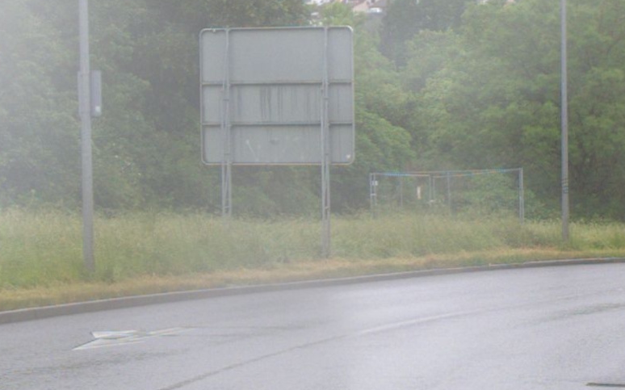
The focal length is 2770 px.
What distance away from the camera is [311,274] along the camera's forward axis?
44.6 m

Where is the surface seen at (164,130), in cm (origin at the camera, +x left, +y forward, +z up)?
(401, 7508, 175)

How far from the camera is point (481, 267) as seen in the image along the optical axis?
180 feet

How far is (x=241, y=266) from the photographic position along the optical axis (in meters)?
44.6

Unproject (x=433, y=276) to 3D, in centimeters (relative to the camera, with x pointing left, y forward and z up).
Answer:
(-220, 5079, -148)

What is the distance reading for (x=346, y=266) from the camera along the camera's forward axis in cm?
4703

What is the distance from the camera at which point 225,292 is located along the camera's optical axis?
39540mm

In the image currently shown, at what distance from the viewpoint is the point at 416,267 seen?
166ft

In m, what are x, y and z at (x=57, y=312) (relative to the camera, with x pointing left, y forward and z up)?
(2.99, 32.35, -1.38)

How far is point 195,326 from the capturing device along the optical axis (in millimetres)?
31768

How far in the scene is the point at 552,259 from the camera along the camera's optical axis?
5976cm

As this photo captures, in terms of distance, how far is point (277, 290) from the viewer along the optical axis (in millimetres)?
42286
